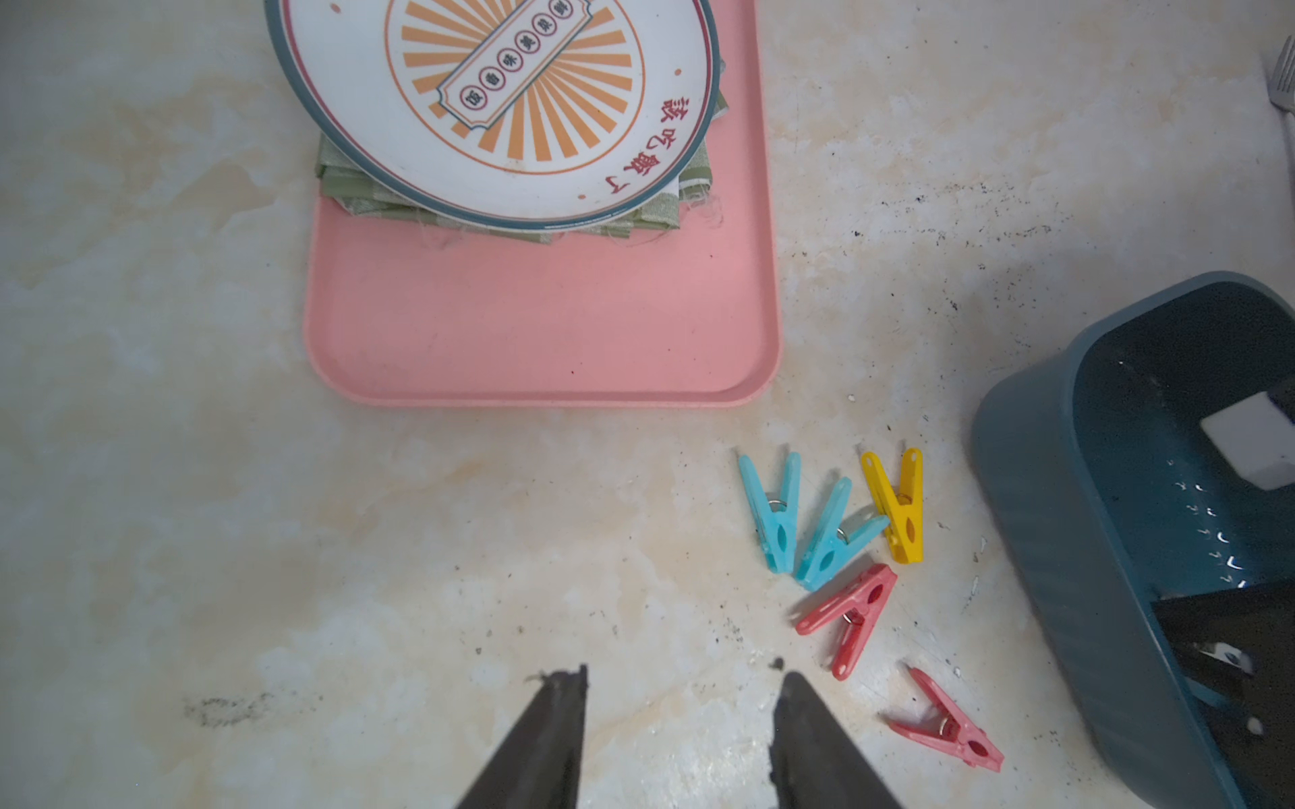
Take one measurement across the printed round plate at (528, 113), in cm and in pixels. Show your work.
Real span ≈ 17.4 cm
Edge pixels: (311, 115), (711, 115)
Apparent span = 711 - 311 = 400 px
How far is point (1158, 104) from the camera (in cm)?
32.1
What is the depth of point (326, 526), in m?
0.19
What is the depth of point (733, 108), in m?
0.26
